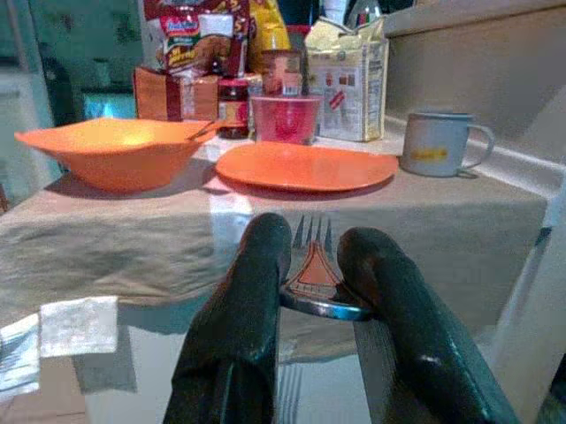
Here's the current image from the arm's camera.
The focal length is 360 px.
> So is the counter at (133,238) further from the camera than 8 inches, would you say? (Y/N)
Y
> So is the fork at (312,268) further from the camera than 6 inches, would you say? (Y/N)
N
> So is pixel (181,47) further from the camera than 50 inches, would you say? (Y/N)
N
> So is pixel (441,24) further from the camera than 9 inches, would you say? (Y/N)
Y
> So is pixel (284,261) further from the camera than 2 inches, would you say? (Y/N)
Y
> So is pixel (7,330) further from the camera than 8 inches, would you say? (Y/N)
Y
